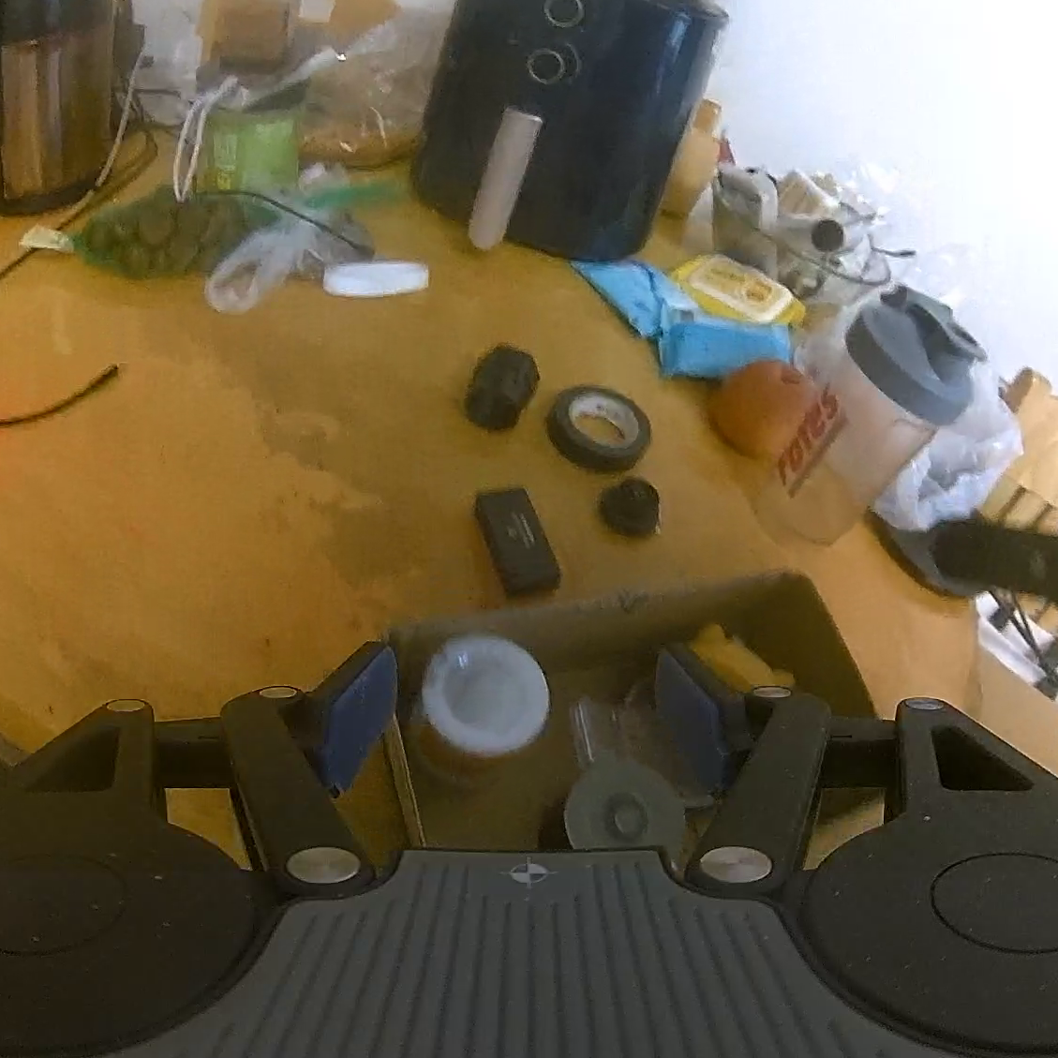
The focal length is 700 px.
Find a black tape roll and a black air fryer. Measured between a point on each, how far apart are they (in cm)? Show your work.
Black tape roll: pixel (577, 405), depth ≈ 50.0 cm
Black air fryer: pixel (572, 75), depth ≈ 51.4 cm
Difference in the image plane ≈ 29.3 cm
Depth difference = 51.4 - 50.0 = 1.4 cm
Total distance = √(difference in the image plane² + depth difference²) = √(29.3² + 1.4²) = 29.3 cm
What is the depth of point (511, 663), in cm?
29.4
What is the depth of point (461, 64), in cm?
54.0
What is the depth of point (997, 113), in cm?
68.2
